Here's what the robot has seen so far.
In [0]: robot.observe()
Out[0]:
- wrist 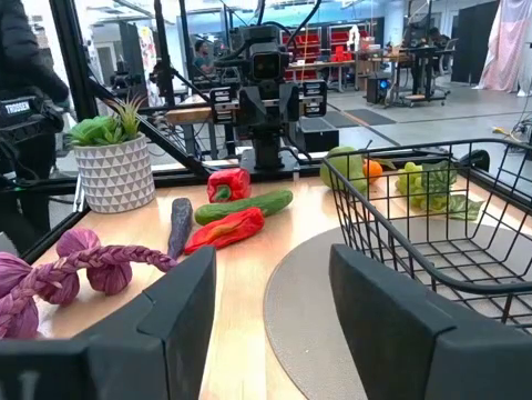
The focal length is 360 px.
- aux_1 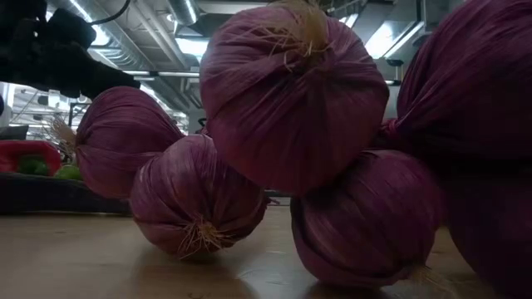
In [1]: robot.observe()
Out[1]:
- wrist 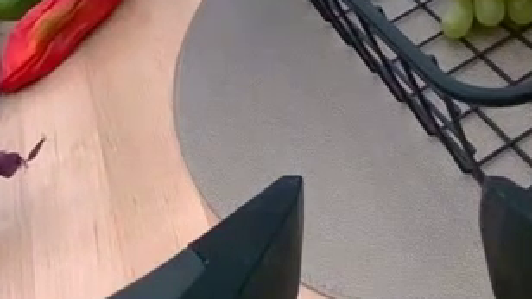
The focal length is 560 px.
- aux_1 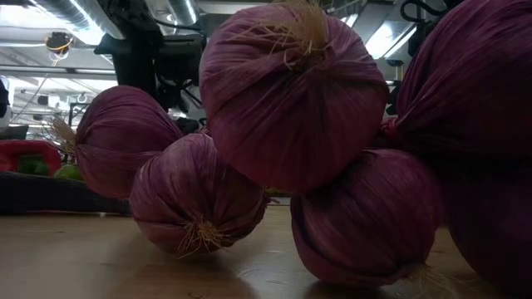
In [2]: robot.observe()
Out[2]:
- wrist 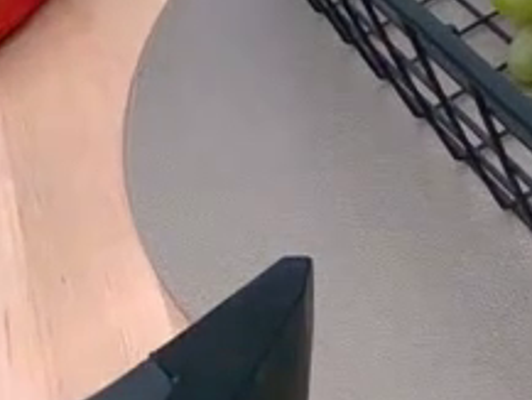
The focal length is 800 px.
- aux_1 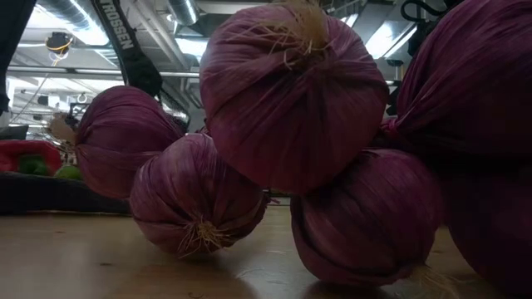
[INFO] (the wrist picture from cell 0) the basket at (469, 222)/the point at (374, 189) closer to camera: The basket at (469, 222)
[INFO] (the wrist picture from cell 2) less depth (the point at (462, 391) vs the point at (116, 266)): The point at (462, 391)
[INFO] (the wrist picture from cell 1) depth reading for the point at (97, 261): 30 cm
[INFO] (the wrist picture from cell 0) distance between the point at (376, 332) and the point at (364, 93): 619 cm
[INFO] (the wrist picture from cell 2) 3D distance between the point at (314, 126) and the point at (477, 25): 8 cm
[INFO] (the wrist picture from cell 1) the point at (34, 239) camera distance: 32 cm
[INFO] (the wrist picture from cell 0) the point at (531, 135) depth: 362 cm
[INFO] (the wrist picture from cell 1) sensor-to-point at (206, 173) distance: 30 cm
